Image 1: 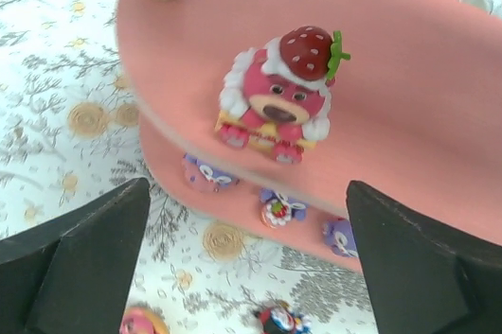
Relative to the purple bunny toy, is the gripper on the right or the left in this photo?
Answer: Left.
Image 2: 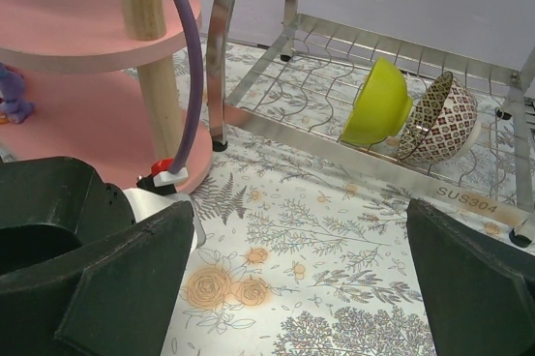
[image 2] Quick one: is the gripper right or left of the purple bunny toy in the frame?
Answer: Right.
